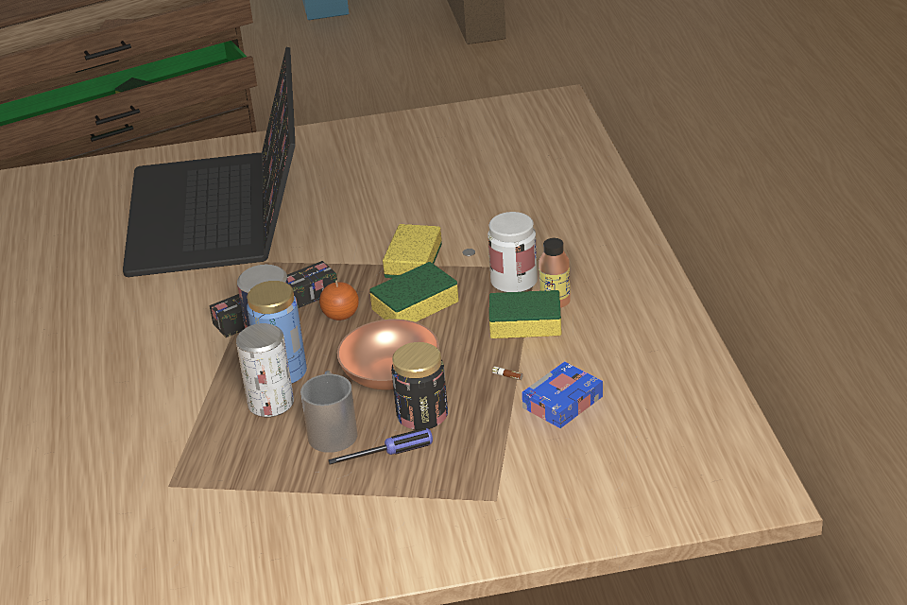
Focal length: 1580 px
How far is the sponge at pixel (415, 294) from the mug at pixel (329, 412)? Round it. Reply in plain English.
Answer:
The sponge at pixel (415, 294) and the mug at pixel (329, 412) sit about 0.3 m from each other.
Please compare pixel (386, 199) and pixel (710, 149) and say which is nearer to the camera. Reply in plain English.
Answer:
Between pixel (386, 199) and pixel (710, 149), the one more in the foreground is pixel (386, 199).
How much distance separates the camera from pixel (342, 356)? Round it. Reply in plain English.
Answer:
Seen from the camera, pixel (342, 356) lies at a depth of 2.3 m.
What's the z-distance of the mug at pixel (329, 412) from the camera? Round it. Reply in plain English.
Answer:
The z-distance from the camera to the mug at pixel (329, 412) is 2.1 m.
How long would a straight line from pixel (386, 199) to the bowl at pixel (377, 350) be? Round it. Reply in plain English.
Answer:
Pixel (386, 199) and the bowl at pixel (377, 350) sit about 0.4 m from each other.
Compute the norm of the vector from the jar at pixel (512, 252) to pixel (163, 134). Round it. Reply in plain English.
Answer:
The segment joining the jar at pixel (512, 252) and pixel (163, 134) has a length of 1.9 m.
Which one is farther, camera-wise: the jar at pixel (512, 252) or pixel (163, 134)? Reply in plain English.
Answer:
Seen from the camera, of the jar at pixel (512, 252) and pixel (163, 134) the further one is pixel (163, 134).
